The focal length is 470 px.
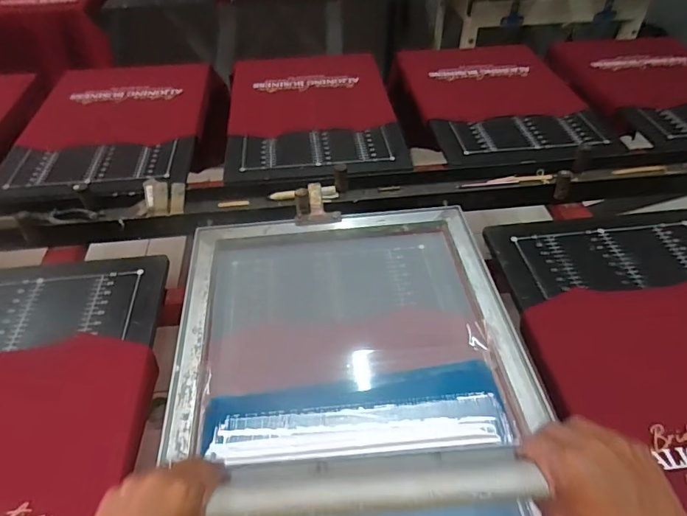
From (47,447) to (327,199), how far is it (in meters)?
0.566

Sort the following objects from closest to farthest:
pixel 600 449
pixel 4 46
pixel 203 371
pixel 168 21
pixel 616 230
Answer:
pixel 600 449 → pixel 203 371 → pixel 616 230 → pixel 4 46 → pixel 168 21

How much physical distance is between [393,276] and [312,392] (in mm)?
226

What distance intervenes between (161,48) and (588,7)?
1.855 metres

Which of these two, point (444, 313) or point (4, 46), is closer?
point (444, 313)

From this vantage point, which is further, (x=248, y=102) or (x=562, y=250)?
(x=248, y=102)

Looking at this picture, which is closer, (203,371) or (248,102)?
(203,371)

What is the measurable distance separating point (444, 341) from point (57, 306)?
23.54 inches

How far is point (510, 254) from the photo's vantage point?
789mm

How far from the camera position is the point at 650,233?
823 millimetres

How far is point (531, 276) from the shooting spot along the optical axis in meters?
0.754

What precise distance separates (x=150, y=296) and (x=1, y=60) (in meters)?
1.546

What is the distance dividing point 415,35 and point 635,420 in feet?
6.758

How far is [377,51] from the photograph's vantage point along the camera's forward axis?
7.437ft

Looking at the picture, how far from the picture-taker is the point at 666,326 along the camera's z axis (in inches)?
26.38

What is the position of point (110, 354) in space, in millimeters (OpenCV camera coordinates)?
(-329, 137, 660)

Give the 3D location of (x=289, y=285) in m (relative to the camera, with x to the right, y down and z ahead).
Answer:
(-0.086, 0.044, 0.745)

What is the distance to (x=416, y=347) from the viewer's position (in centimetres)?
65.1

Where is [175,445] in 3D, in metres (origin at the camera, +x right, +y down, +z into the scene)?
(-0.196, 0.218, 0.543)

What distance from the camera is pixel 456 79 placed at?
3.969 ft

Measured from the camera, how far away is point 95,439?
0.570 meters

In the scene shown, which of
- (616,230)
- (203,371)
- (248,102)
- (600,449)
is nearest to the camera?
(600,449)

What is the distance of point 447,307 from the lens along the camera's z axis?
695mm
